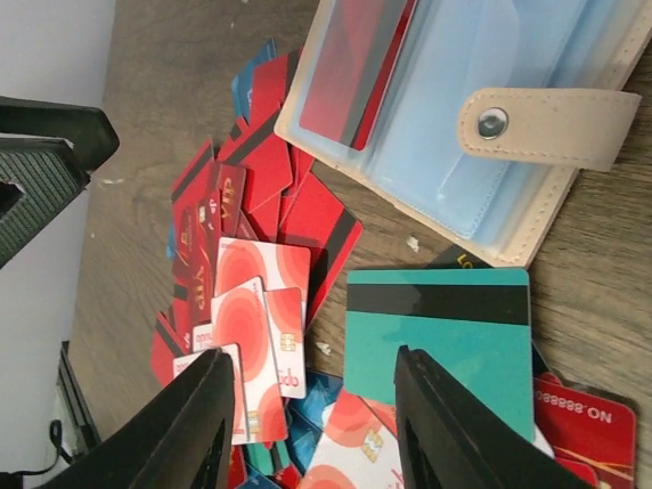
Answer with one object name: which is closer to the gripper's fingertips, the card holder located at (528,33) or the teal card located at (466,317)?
the teal card
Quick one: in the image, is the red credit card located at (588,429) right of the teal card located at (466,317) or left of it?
right
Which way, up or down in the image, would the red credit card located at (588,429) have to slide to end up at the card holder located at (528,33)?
up
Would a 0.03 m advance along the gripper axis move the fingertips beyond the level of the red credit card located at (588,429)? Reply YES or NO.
YES
